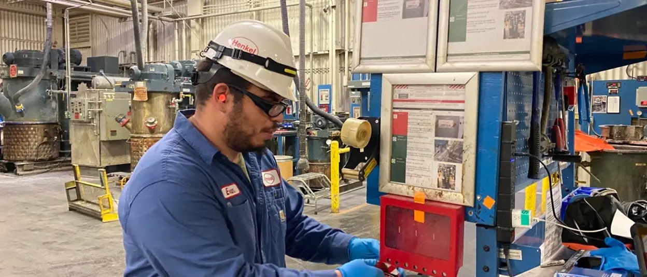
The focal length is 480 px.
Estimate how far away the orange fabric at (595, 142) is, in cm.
278.7
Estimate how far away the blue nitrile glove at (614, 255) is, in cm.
190.4
